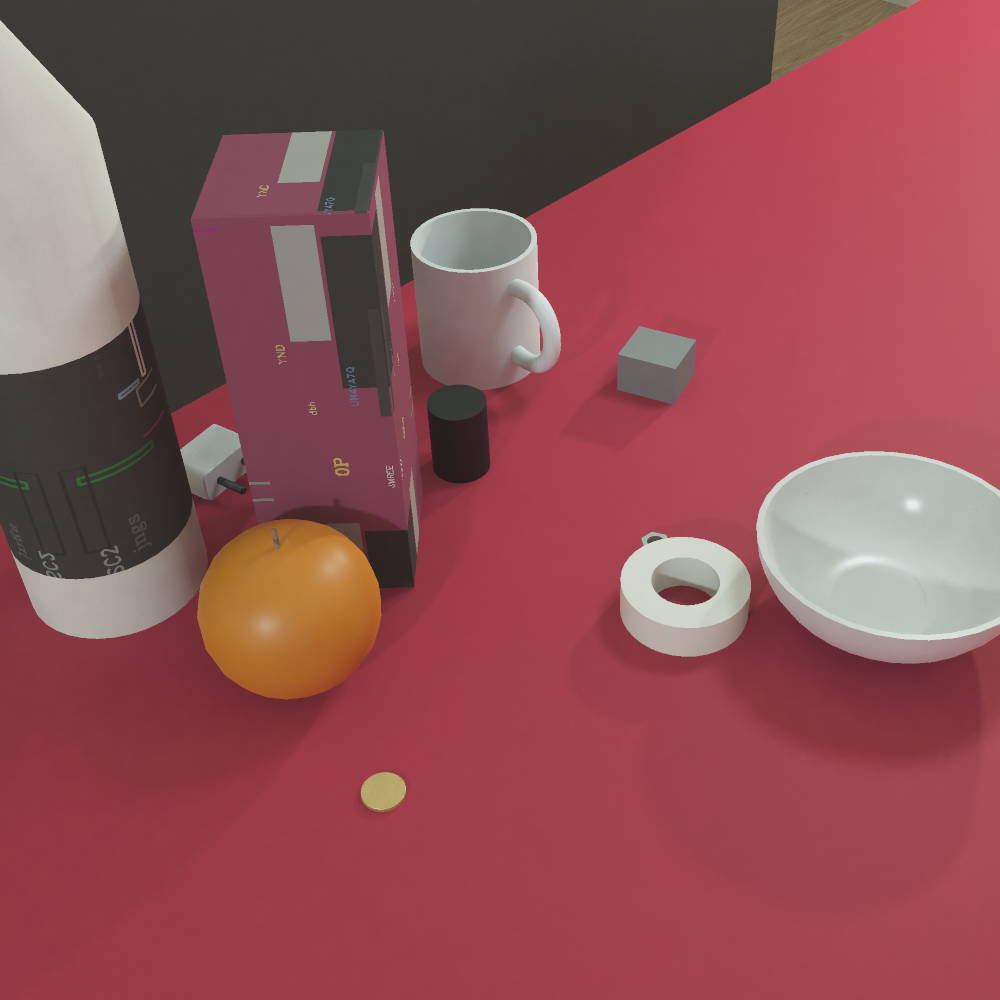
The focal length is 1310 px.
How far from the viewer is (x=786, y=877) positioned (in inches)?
20.30

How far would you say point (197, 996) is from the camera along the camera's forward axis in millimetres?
488

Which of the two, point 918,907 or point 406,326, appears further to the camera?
point 406,326

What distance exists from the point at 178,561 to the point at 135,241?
0.526m

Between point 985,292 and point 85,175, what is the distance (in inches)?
22.10

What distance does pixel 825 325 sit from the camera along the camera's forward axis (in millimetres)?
803

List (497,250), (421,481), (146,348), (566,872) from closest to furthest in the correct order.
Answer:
(566,872), (146,348), (421,481), (497,250)

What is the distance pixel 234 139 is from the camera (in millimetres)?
564

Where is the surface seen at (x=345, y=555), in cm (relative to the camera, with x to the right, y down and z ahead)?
(-6.7, 2.4, 57.0)

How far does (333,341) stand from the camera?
0.551 metres

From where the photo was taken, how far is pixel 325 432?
1.912 ft

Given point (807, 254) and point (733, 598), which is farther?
point (807, 254)

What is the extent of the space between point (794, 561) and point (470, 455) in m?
0.177

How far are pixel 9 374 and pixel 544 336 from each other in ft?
0.969

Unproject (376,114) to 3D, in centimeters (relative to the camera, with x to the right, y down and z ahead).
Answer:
(-11.3, -35.2, 120.1)

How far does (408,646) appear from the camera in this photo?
24.29 inches

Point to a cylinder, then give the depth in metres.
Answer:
[459,433], 0.683 metres

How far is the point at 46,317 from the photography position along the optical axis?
516 millimetres
